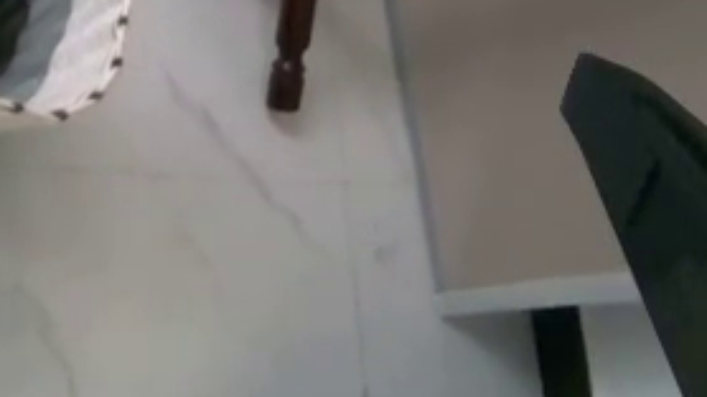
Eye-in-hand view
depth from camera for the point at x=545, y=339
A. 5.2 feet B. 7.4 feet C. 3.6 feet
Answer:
A
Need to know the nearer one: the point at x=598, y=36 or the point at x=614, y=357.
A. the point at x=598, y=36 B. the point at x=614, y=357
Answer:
A
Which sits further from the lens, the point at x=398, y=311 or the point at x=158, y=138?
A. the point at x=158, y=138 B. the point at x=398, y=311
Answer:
B
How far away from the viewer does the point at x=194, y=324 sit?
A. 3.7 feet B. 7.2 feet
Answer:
A
